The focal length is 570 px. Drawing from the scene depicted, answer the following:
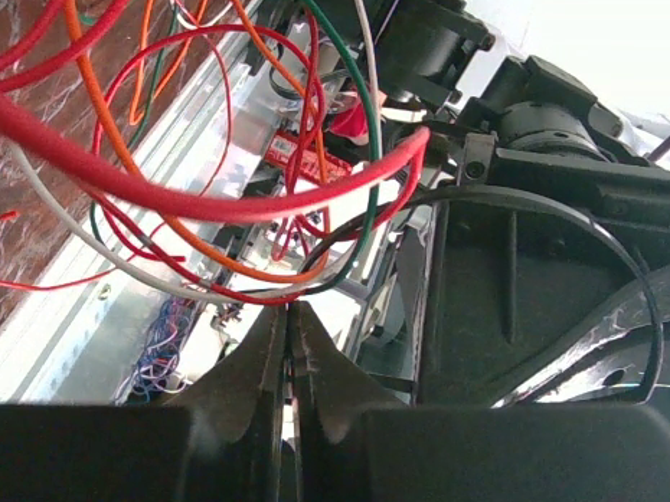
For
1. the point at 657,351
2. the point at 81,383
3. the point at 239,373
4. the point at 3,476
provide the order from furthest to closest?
the point at 81,383 → the point at 657,351 → the point at 239,373 → the point at 3,476

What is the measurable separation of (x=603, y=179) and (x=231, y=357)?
14.4 centimetres

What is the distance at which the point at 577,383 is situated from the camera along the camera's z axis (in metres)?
0.169

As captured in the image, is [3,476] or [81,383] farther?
[81,383]

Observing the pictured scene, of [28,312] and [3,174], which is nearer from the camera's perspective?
[3,174]

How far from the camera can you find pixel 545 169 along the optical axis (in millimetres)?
191

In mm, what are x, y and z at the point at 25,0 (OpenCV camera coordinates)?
(-72, -58, 123)

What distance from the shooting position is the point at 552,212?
178 mm

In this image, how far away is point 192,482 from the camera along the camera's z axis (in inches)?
1.37

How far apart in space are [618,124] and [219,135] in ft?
0.881

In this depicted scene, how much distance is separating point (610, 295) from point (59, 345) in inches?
9.72

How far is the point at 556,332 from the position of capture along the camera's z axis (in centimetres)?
15.7

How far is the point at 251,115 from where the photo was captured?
54.5 cm

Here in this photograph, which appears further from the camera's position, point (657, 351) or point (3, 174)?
point (657, 351)

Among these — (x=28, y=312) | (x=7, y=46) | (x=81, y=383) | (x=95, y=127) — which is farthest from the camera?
(x=81, y=383)

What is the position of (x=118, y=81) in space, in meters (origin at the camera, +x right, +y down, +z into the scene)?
(-0.077, -0.061, 0.194)

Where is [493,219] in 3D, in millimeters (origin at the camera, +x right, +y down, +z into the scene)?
(50, -10, 184)

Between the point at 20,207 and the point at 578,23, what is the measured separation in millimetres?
738

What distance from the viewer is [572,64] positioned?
2.541ft

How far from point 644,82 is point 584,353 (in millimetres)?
739

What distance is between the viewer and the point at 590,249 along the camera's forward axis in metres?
0.183

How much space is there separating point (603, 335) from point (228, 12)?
243mm

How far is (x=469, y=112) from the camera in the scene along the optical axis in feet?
0.967
